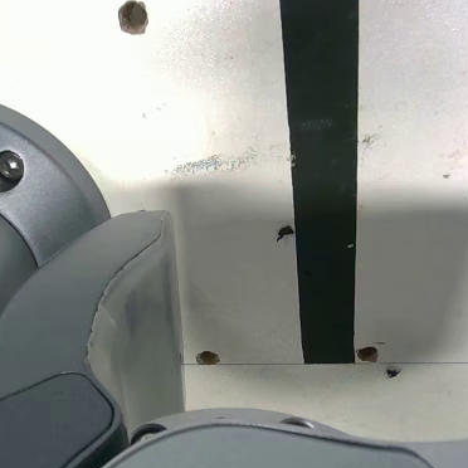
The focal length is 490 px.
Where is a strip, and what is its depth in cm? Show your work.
Pixel: (320, 161)
Endpoints: (291, 161), (356, 161)
Size in the image = 356 − 291 = 65 px
Actual size ≈ 2.0 cm
Distance = focal length × actual size ÷ size in the image = 490 × 2.0 ÷ 65 = 15.1 cm
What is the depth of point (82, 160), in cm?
16.8
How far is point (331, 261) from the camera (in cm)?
17.4
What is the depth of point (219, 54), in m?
0.14
